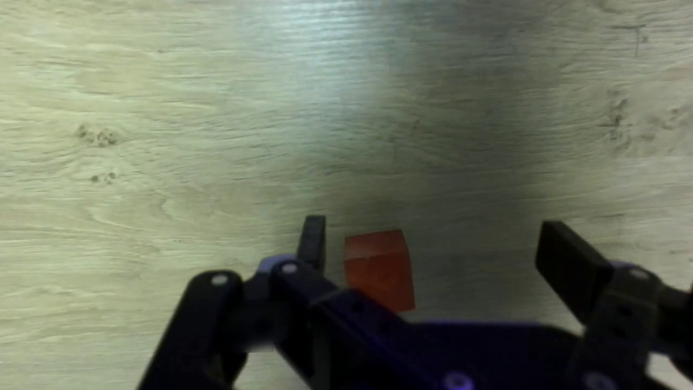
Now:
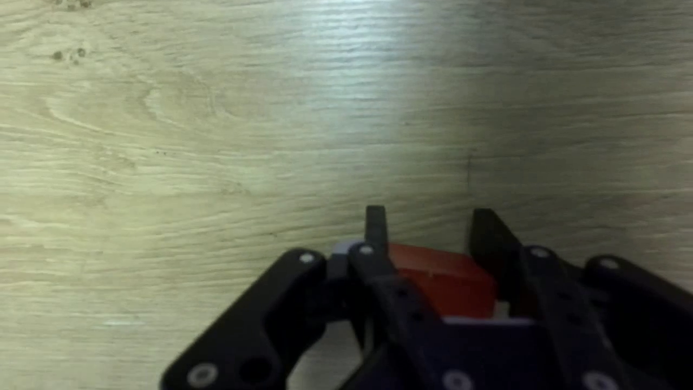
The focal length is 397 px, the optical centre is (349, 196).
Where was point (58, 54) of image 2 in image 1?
[95, 177]
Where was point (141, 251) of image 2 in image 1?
[170, 306]
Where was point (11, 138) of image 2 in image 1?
[66, 236]
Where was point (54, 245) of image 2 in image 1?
[106, 306]
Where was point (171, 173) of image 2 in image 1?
[186, 253]
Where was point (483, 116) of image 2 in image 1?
[399, 206]
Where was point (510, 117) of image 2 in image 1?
[417, 206]
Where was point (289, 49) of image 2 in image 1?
[263, 167]
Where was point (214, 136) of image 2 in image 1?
[215, 227]
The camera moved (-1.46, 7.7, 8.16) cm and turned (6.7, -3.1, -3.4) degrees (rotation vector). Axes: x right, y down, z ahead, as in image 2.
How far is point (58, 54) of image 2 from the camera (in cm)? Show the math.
Match in image 1: (95, 177)
Lens distortion: small
Without the rotation = (95, 177) rotated by (-6.7, 3.1, 3.4) degrees = (125, 209)
Shift in y = 209 - 54 = 155 px
Pixels from centre = 209 - 196 = 13 px
Depth = (focal length · move down - pixels from centre · move ahead) / shift = (397 · 7.7 - 13 · 8.16) / 155 = (3056.9 - 106.08) / 155 = 2950.82 / 155 = 19.0 cm
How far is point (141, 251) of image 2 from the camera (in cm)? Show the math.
Match in image 1: (170, 306)
Lens distortion: small
Without the rotation = (170, 306) rotated by (-6.7, 3.1, 3.4) degrees = (181, 344)
Shift in y = 344 - 251 = 93 px
Pixels from centre = 344 - 196 = 148 px
Depth = (focal length · move down - pixels from centre · move ahead) / shift = (397 · 7.7 - 148 · 8.16) / 93 = (3056.9 - 1207.68) / 93 = 1849.22 / 93 = 19.9 cm
